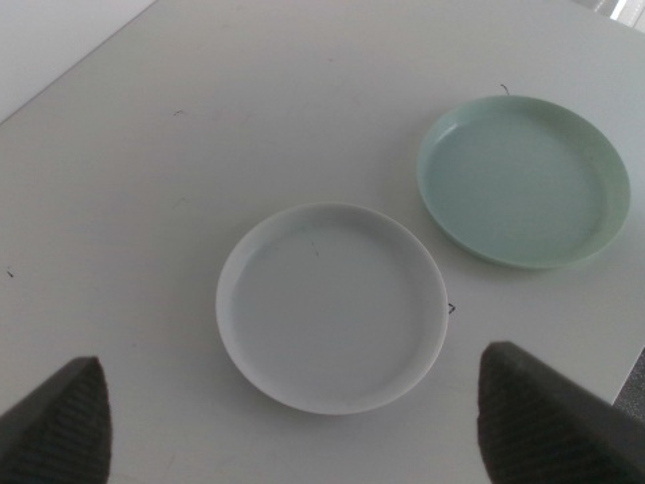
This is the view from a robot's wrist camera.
The true width of the white bowl near x=333, y=308 is 7.4 in.
The mint green bowl near x=526, y=180 appears at a camera distance of 22.5 in.
The white bowl near x=333, y=308 and the mint green bowl near x=526, y=180 are 8.8 in apart.
